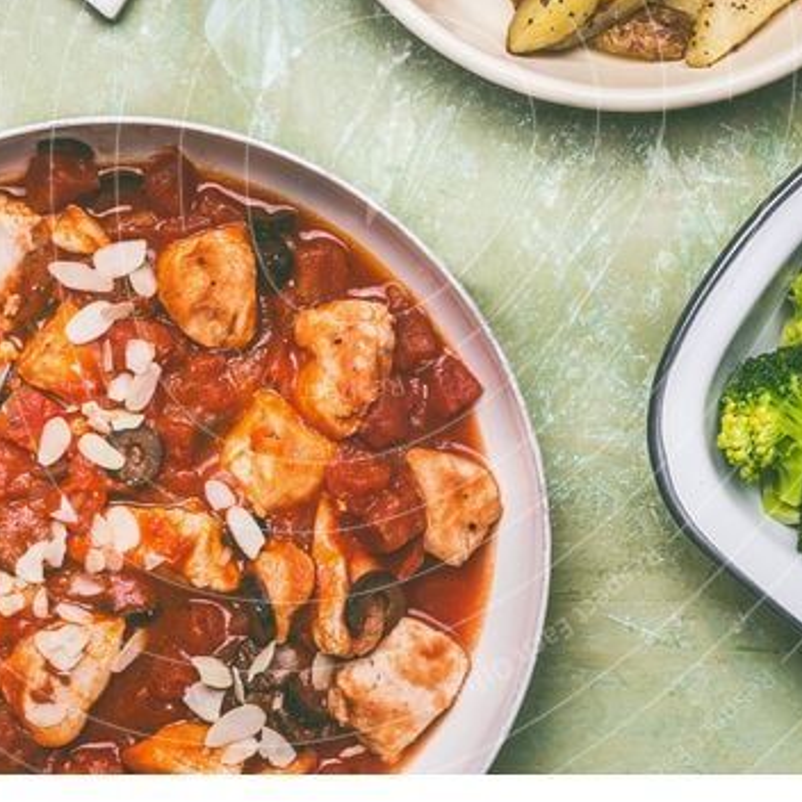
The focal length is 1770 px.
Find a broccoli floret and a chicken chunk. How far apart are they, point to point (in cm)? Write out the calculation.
Broccoli floret: at (773, 424), depth: about 53.6 cm
Chicken chunk: at (342, 361), depth: about 54.8 cm
Offset across the image: about 13.2 cm
Depth offset = 54.8 - 53.6 = 1.2 cm
Distance = sqrt(offset across the image^2 + depth offset^2) = sqrt(13.2^2 + 1.2^2) = 13.3 cm
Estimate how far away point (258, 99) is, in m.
0.581
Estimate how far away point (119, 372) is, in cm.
56.0
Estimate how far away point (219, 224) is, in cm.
56.0
